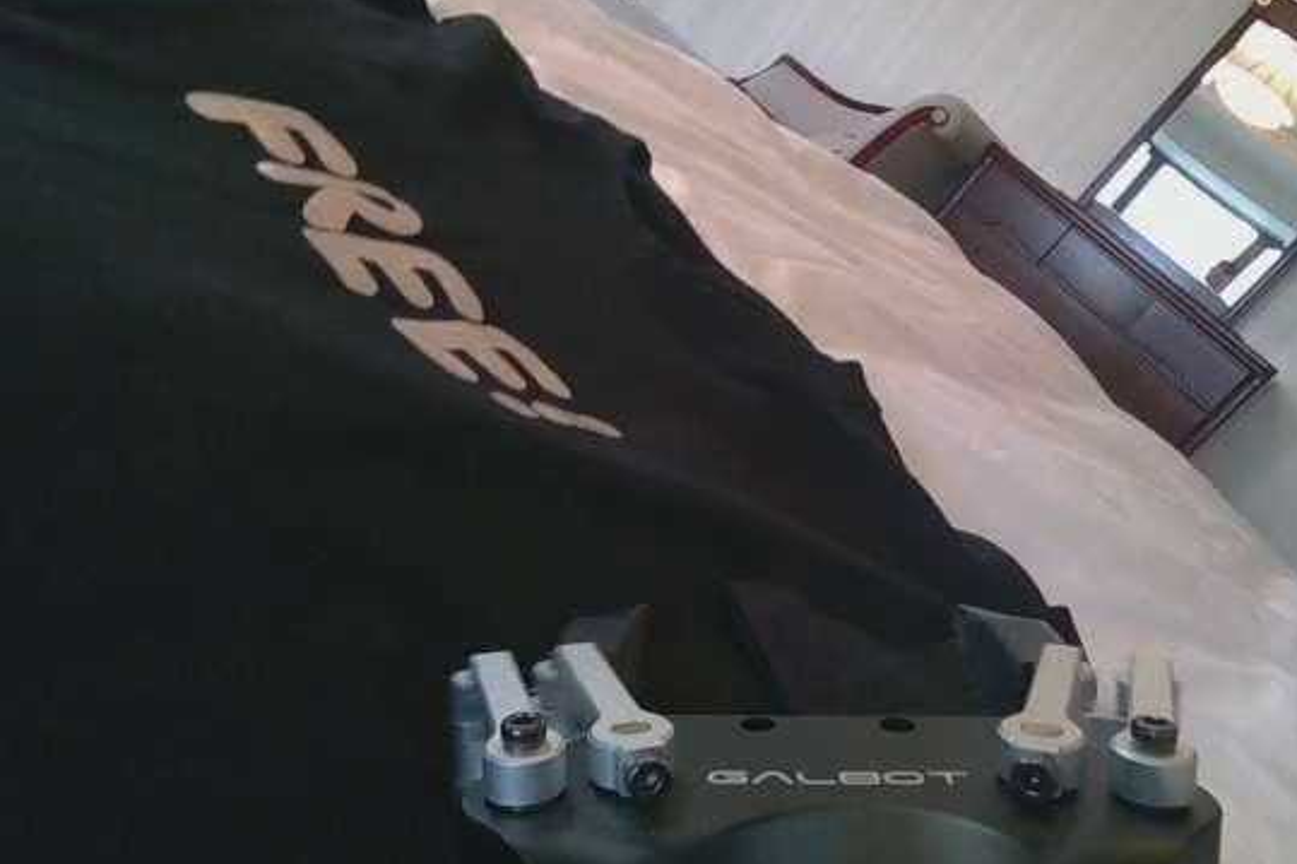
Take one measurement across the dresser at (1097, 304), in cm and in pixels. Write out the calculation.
Real size ≈ 109.2 cm
Opposite edges: (956, 190), (1231, 413)
Size in the image = √((1231 - 956)² + (413 - 190)²) = 354 px
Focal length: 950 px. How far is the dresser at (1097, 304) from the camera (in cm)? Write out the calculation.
Depth = focal length · real size / size in the image = 950 · 109.2 / 354 = 293.1 cm
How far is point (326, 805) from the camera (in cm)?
15.0
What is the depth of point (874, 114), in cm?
361.8
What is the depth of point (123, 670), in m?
0.14
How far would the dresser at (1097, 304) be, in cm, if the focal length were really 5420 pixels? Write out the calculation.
Depth = focal length · real size / size in the image = 5420 · 109.2 / 354 = 1671.9 cm
